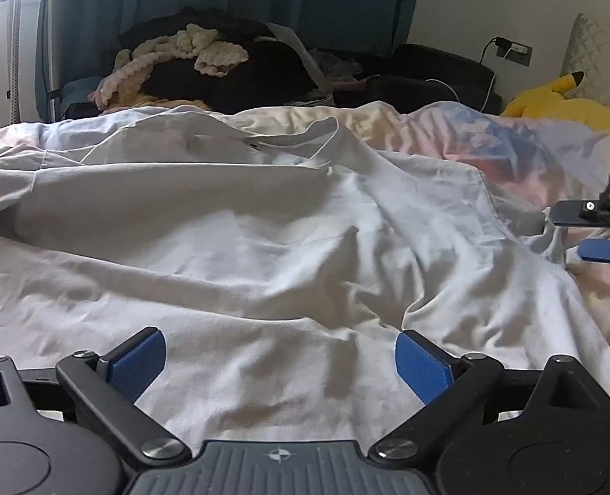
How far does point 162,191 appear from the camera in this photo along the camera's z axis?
300mm

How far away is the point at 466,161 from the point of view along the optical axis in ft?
1.798

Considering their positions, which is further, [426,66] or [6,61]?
[426,66]

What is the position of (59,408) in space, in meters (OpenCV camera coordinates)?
(-0.060, 0.040, 0.079)

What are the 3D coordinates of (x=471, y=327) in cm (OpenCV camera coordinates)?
(12.0, 5.8, 26.5)

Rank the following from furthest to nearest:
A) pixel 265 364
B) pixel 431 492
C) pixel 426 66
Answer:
1. pixel 426 66
2. pixel 265 364
3. pixel 431 492

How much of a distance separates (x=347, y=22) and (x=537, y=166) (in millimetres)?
1406

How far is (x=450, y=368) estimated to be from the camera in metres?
0.099

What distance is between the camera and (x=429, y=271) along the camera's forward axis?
0.321 metres

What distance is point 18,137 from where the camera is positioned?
1.178 feet

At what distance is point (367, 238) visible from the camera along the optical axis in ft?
1.087

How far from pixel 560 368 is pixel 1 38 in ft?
5.397

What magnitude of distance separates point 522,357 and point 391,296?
0.355ft

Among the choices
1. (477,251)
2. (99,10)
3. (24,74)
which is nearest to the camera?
(477,251)

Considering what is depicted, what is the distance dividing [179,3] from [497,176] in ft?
4.397

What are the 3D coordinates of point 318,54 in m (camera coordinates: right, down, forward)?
(0.067, -0.806, 1.529)

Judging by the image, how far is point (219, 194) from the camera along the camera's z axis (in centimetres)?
33.4

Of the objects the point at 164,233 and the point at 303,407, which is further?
the point at 164,233

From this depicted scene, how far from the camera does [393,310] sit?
0.274 meters

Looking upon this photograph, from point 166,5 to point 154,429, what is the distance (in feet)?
5.247

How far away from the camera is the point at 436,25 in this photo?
5.434ft

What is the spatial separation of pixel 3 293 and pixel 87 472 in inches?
7.84
